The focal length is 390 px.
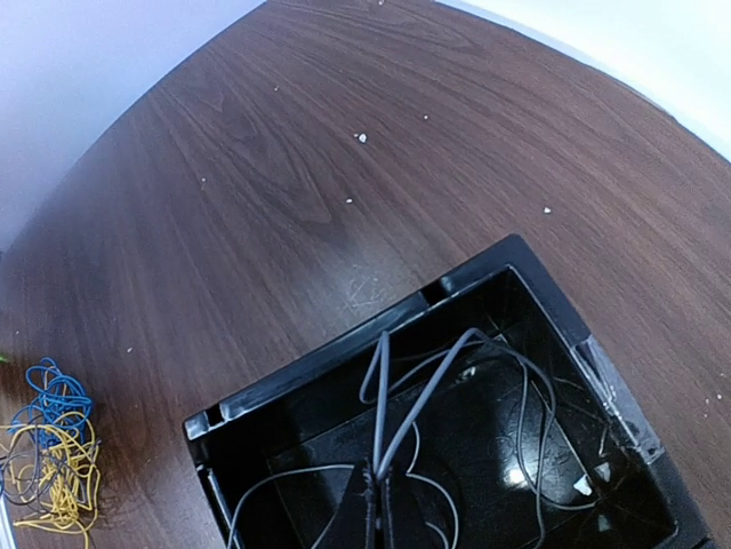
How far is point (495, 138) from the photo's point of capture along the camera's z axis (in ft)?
0.78

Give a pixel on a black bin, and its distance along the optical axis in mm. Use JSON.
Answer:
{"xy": [343, 355], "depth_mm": 123}

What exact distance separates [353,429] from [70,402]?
0.24 meters

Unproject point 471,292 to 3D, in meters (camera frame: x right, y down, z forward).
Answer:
(0.032, 0.006, 0.120)

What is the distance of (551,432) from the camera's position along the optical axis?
157mm

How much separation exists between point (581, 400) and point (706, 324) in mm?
119

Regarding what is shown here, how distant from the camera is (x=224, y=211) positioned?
279 mm

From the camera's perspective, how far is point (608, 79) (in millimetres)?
233

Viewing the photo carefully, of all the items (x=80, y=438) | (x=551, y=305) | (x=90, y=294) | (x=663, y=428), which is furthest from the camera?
(x=90, y=294)

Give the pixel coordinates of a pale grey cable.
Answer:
(424, 391)

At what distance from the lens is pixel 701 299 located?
157 millimetres

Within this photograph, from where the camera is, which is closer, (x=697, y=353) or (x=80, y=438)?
(x=697, y=353)

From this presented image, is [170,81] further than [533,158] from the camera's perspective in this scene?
Yes

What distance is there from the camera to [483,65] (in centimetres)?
26.9

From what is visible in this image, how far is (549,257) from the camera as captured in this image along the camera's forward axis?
0.20 m

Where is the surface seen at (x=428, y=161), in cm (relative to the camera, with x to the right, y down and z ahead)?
(3.7, -7.1, 24.3)

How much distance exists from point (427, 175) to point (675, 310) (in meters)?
0.17

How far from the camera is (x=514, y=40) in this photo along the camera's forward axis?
0.900ft

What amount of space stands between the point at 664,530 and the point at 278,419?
0.14 meters
